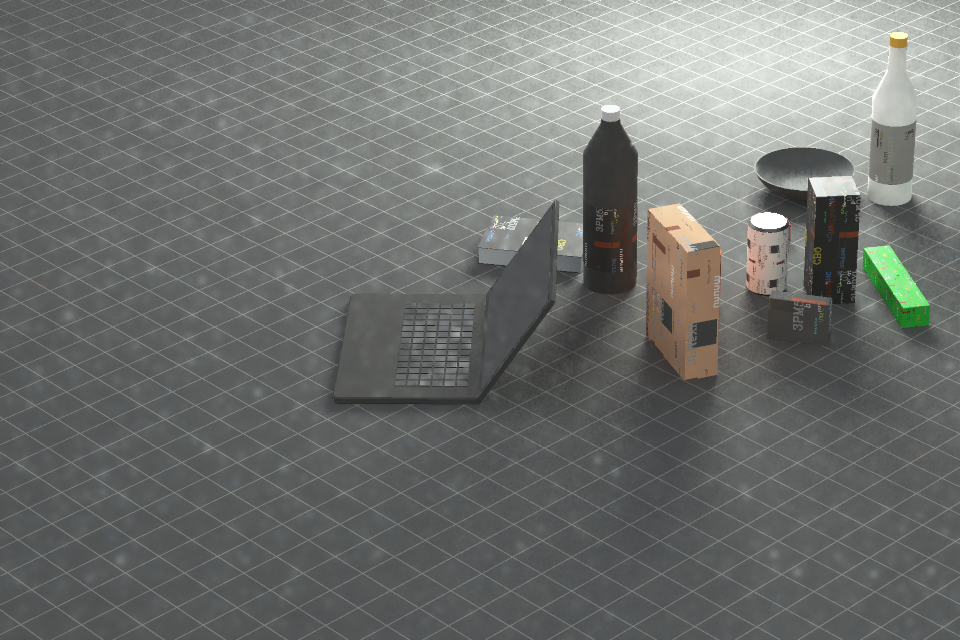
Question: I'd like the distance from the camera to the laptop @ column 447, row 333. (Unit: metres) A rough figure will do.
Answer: 4.3 meters.

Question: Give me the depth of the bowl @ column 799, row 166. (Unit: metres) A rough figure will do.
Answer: 4.8 meters.

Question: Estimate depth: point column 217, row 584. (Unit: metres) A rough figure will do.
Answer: 3.7 meters.

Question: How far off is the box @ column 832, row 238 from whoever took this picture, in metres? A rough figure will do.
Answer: 4.3 meters.

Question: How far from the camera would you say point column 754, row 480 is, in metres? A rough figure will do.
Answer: 3.9 meters.

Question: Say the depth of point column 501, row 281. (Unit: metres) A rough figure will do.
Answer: 4.3 meters.

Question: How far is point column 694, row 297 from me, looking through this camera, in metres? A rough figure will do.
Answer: 4.1 meters.

